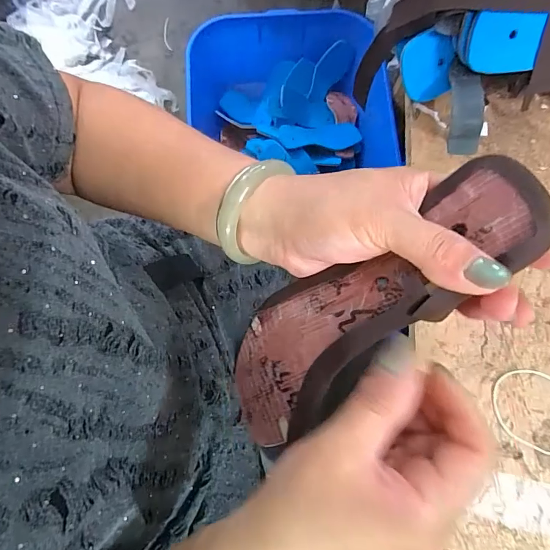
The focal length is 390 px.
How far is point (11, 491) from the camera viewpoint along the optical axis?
6.61 inches

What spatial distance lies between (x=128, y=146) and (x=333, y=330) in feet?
0.629

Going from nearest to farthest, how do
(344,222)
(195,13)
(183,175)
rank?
(344,222) < (183,175) < (195,13)

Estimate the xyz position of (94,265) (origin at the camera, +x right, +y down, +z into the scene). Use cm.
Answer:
(-10.3, -0.5, 21.7)

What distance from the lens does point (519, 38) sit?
0.339m

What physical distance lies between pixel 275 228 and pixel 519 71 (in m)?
0.288

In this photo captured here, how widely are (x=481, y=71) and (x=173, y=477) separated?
1.398 feet

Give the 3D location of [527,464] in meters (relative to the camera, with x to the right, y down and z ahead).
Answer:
(0.200, 0.152, 0.311)

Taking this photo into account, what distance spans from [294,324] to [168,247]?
0.264m

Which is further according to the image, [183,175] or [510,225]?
[183,175]

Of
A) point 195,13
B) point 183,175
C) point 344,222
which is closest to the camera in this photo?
point 344,222

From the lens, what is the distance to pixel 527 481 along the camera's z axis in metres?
0.307

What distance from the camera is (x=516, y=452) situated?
31.3 centimetres

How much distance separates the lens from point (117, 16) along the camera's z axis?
1260 mm

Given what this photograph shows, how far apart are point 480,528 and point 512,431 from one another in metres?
0.078

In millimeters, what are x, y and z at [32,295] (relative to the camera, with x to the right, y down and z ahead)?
(-118, 10, 183)

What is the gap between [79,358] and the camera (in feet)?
0.704

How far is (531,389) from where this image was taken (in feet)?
1.070

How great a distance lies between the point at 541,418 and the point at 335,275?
0.765ft

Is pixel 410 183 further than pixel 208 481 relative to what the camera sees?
No

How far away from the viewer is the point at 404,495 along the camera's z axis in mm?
158

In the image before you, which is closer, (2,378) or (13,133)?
(2,378)

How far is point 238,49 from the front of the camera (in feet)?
3.690
